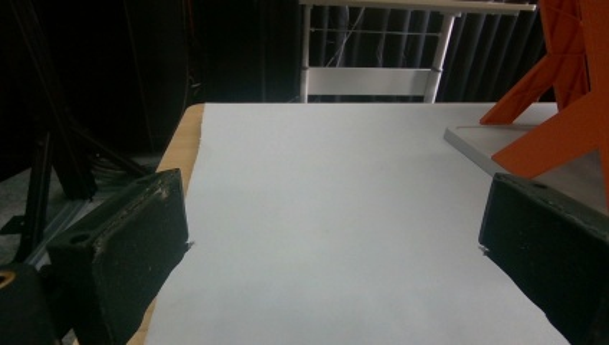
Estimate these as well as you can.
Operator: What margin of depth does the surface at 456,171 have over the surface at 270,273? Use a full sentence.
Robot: The depth of the surface at 456,171 exceeds that of the surface at 270,273 by 10.5 cm.
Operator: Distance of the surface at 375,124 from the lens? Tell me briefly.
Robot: The surface at 375,124 sits 36.8 cm from the camera.
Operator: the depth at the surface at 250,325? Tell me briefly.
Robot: The surface at 250,325 is at a depth of 14.3 cm.
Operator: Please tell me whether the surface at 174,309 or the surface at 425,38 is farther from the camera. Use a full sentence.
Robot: Checking the surface at 174,309 against the surface at 425,38, the farther from the camera turns out to be the surface at 425,38.
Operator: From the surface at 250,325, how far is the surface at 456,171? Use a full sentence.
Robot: The straight-line distance between the surface at 250,325 and the surface at 456,171 is 21.8 cm.
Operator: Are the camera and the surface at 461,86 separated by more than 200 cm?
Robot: Nope
